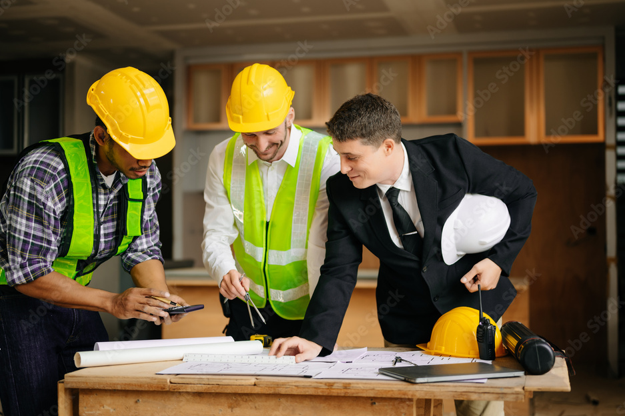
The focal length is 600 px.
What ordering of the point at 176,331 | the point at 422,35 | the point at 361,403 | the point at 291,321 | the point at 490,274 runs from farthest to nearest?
the point at 422,35, the point at 176,331, the point at 291,321, the point at 490,274, the point at 361,403

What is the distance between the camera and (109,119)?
1818 mm

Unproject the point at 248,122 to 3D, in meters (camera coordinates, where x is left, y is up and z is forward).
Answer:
(0.22, 0.29, 2.02)

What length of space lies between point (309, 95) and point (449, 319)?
12.2ft

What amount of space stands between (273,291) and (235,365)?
552 millimetres

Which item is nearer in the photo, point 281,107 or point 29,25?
point 281,107

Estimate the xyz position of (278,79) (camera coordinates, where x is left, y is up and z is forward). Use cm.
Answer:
(12, 46, 211)

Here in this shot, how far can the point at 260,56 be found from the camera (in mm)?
5284

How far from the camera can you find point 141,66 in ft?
19.6

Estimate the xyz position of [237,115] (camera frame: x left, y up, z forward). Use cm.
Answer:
(26, 32, 204)

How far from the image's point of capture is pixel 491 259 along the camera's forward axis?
1.86m

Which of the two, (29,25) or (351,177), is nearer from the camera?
(351,177)

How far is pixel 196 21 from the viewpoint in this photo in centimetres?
464

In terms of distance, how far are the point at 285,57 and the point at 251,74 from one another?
3.25 m

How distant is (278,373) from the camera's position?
1.53 meters

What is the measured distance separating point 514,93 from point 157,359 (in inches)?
159

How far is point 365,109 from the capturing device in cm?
183

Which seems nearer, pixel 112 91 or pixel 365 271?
pixel 112 91

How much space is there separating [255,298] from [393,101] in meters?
3.24

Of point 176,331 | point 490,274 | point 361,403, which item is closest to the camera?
point 361,403

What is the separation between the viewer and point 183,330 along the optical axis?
409 centimetres

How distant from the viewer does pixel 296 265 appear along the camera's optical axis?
217cm

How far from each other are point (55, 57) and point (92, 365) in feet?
15.4
